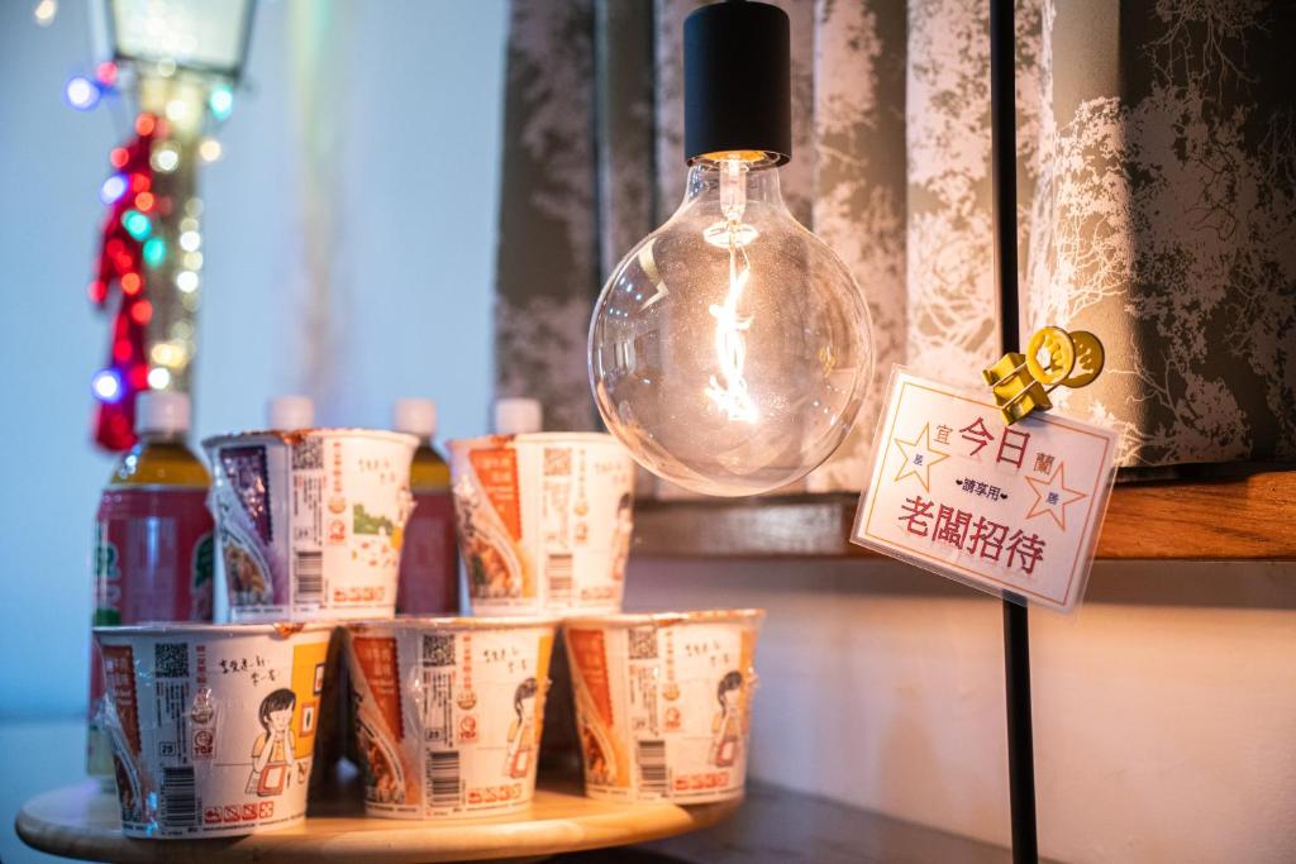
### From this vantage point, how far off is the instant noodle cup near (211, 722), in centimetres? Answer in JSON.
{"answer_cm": 97.0}

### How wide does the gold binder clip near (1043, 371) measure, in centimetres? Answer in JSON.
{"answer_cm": 2.8}

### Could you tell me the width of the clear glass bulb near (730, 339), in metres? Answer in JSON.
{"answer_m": 0.117}

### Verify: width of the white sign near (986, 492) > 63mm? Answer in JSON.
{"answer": true}

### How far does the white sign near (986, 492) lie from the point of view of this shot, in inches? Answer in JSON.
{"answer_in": 31.3}

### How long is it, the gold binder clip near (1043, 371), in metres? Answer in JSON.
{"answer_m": 0.048}

